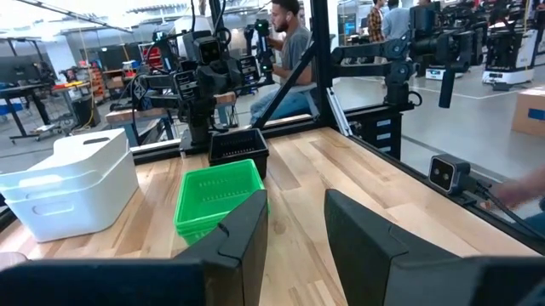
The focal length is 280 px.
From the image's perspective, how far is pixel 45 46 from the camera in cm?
346.6

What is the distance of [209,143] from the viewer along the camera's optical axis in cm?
75.9

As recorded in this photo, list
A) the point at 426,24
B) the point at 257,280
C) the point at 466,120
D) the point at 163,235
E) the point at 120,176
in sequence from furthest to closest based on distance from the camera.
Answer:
the point at 466,120, the point at 426,24, the point at 120,176, the point at 163,235, the point at 257,280

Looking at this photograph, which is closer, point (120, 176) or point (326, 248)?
point (326, 248)

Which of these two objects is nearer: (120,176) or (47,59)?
(120,176)

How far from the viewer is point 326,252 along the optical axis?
0.344 metres

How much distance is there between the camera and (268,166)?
61.0 cm

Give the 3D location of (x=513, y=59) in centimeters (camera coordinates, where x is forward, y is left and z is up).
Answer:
(340.5, -298.7, 119.1)

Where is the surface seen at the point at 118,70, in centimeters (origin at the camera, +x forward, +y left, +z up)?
(367.4, 209.4, 113.4)

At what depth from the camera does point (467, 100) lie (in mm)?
3626

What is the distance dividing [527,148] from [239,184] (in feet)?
9.141

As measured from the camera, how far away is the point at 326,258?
33.5 cm

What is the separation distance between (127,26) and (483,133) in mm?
4044

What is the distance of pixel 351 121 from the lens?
880 millimetres

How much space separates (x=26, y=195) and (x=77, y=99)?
12.354 feet

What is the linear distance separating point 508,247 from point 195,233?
0.362 metres

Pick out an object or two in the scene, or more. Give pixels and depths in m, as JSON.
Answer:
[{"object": "green basket", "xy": [216, 189], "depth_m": 0.468}]

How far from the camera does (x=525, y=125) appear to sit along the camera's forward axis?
252.2 centimetres
